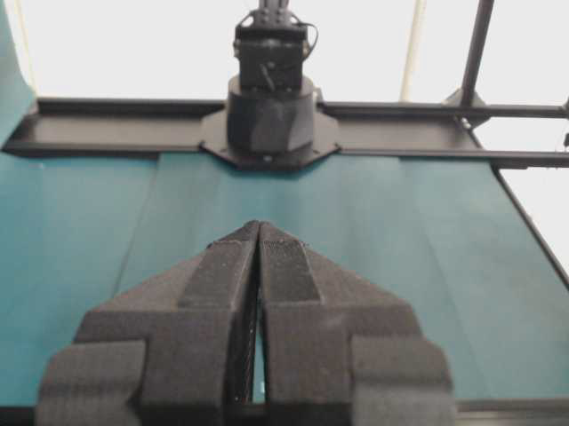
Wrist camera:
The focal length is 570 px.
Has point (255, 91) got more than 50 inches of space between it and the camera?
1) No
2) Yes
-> 1
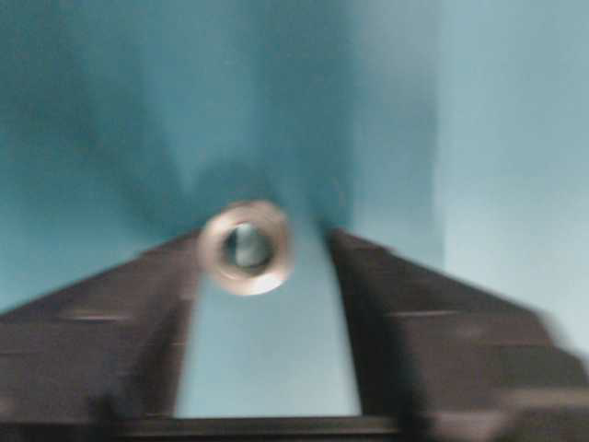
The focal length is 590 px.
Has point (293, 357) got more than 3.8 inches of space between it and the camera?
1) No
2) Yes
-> 2
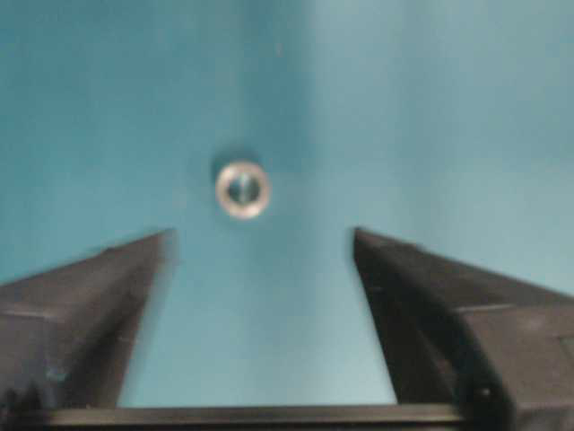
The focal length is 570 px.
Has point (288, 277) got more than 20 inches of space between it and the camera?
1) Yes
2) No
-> 2
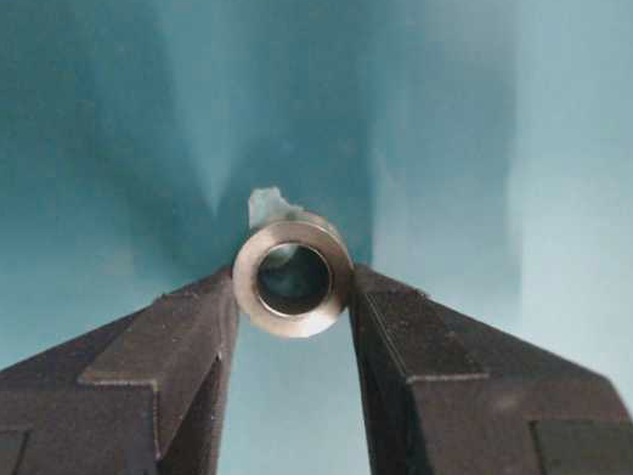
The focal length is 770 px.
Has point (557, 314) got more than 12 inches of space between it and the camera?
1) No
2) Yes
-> 1
